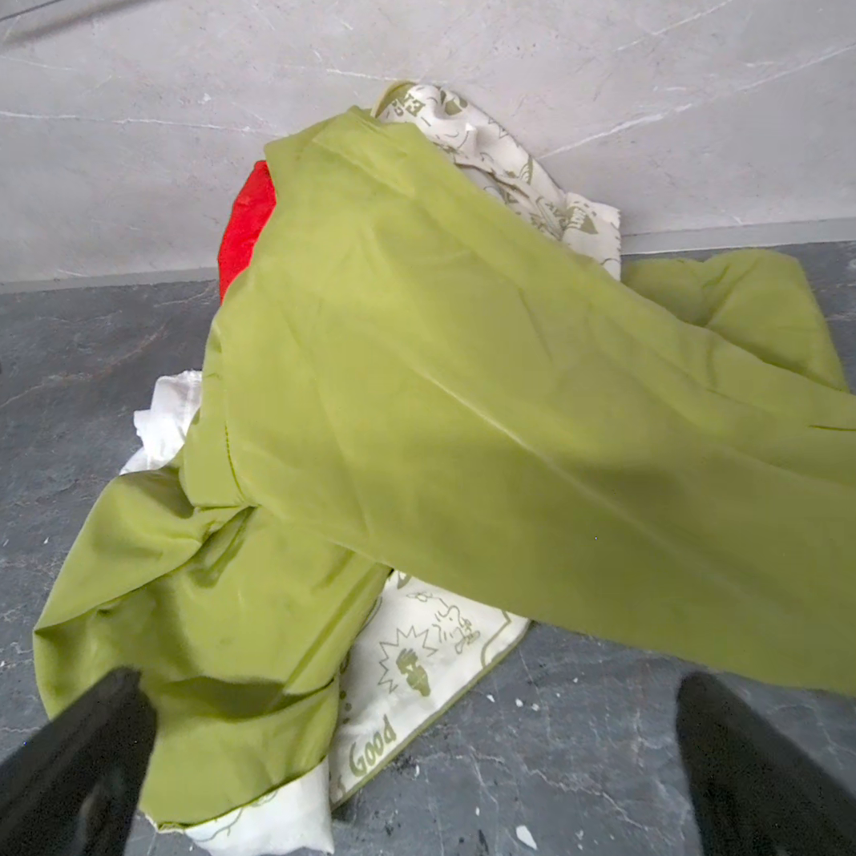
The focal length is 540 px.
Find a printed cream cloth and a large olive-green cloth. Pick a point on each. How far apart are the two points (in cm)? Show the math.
Printed cream cloth: pixel (453, 123), depth ~ 35.2 cm
Large olive-green cloth: pixel (607, 454), depth ~ 22.1 cm
Gap across the image ~ 19.5 cm
Depth gap = 35.2 - 22.1 = 13.1 cm
Total distance = sqrt(gap across the image**2 + depth gap**2) = sqrt(19.5**2 + 13.1**2) = 23.5 cm
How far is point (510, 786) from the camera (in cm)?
23.5
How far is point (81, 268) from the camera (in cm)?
63.4
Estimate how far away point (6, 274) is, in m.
0.683
